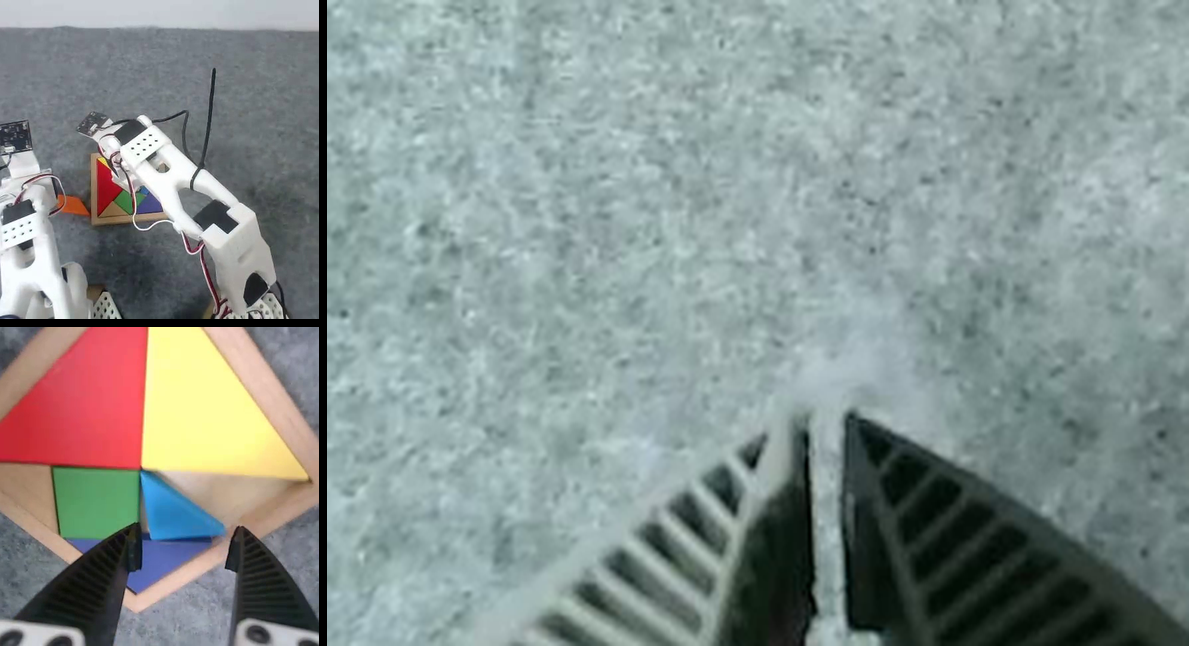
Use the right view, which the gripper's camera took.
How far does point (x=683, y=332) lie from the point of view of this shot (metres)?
Roughly 0.179 m.
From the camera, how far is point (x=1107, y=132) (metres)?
Roughly 0.172 m.
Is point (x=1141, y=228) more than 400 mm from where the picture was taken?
No.
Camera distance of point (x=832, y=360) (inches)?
Roughly 6.9 in.
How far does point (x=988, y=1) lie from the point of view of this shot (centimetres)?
Roughly 17.8 cm.
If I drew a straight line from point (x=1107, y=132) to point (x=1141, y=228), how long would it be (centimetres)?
Roughly 1.3 cm.
